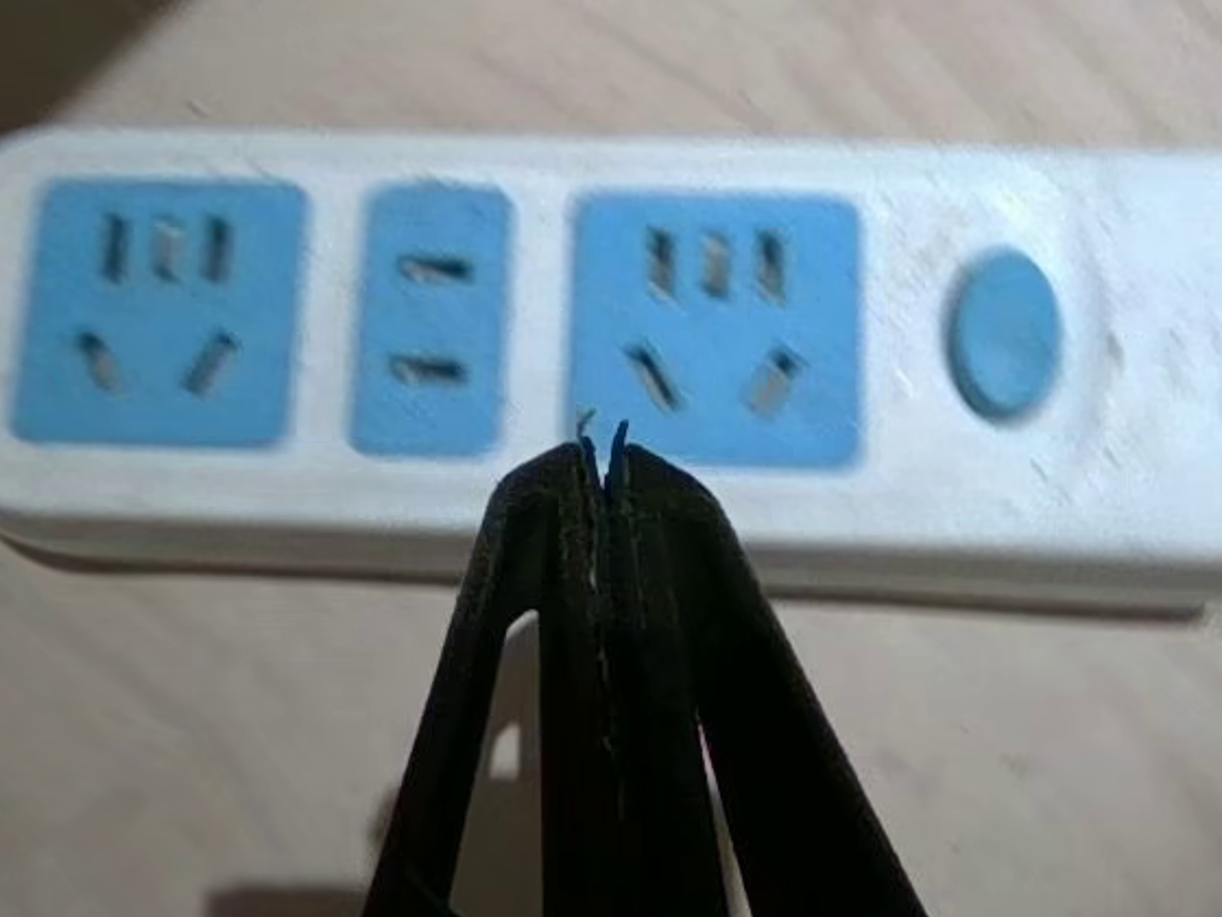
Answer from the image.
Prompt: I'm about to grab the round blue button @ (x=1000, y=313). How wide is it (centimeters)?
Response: 1.4 cm

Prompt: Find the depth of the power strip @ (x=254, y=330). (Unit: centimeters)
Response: 18.8 cm

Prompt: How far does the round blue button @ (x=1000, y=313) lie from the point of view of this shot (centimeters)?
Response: 17.4 cm

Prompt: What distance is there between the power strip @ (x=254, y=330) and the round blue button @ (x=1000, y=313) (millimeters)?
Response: 94 mm

